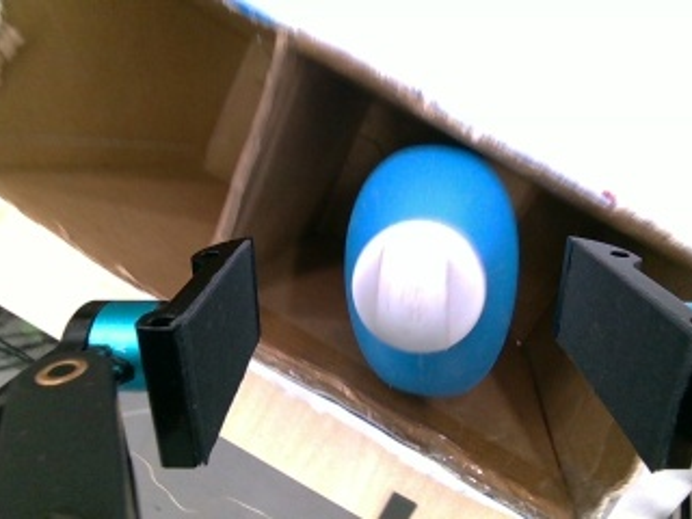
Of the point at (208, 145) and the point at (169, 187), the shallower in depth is the point at (169, 187).
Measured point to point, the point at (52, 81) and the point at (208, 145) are 13.6 cm apart.
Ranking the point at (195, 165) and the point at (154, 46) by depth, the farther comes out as the point at (195, 165).
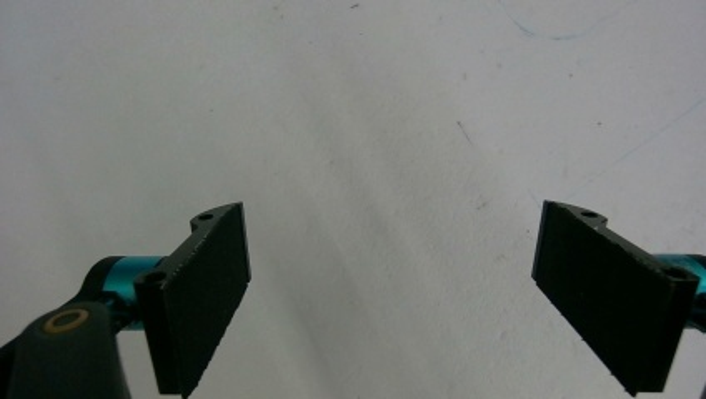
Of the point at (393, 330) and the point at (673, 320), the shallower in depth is the point at (673, 320).
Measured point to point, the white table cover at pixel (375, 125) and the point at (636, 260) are 13.4 cm apart.
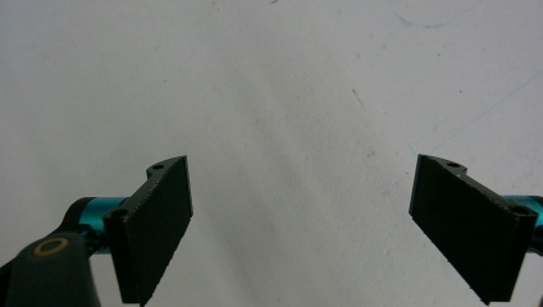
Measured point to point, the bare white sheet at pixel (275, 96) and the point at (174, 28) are 7.9 cm apart.
